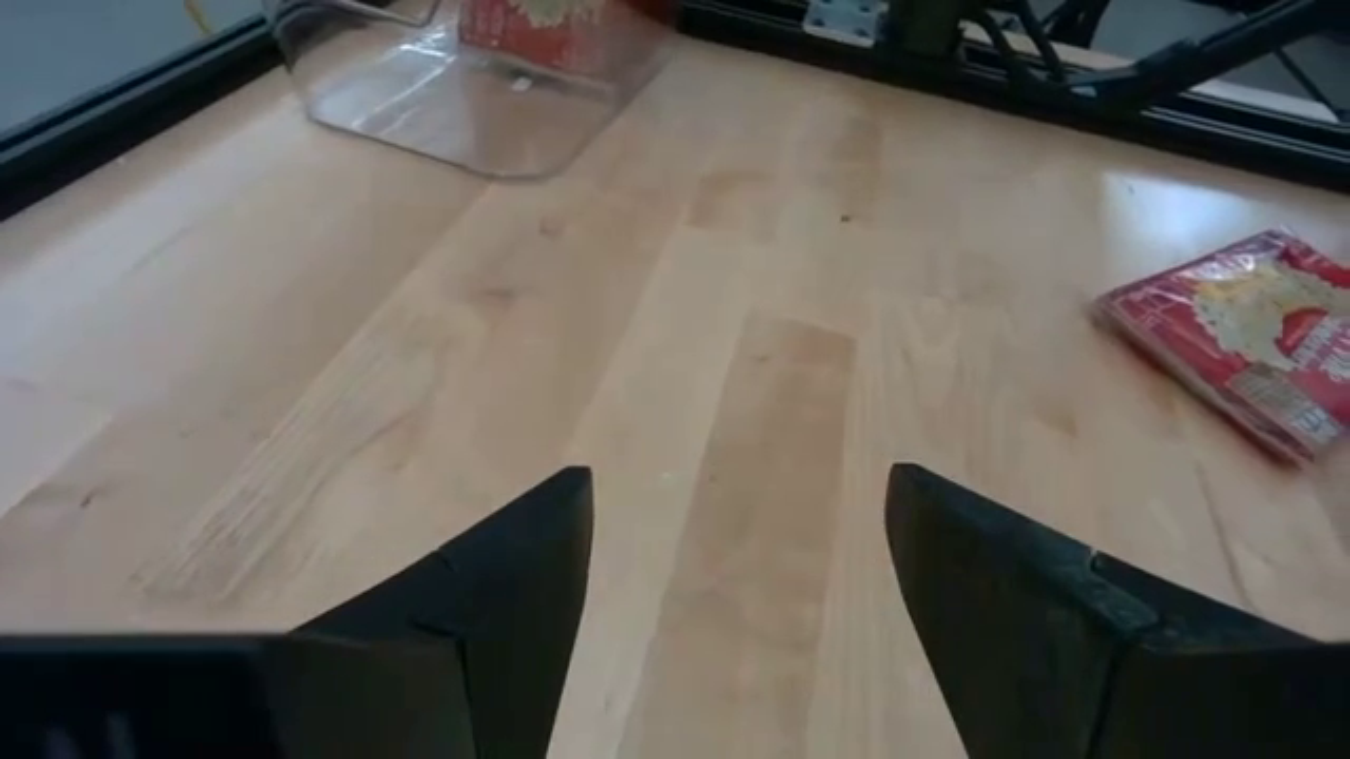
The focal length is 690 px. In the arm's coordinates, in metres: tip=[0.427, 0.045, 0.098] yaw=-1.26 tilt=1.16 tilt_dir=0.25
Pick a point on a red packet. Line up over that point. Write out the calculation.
Red packet: at (1239, 317)
Spot straight below the gripper: (668, 730)
Offset right in the picture ≈ 0.257 m
Offset up in the picture ≈ 0.181 m
Picture right, in the arm's axes = (cos(yaw), sin(yaw)) = (cos(-1.26), sin(-1.26)) = (0.306, -0.952)
Picture up, in the arm's axes = (-sin(yaw), cos(yaw)) = (0.952, 0.306)
Move = offset right × picture right + offset up × picture up = 0.257 × (0.306, -0.952) + 0.181 × (0.952, 0.306) = (0.251, -0.189) m
Goal = tip + move = (0.427, 0.045) + (0.251, -0.189) = (0.678, -0.144) m
Length of the move = √(0.251² + (-0.189)²) = 0.314 m
Lined up to begin with (within 0.02 m)? 0.314 ≥ 0.02, so no
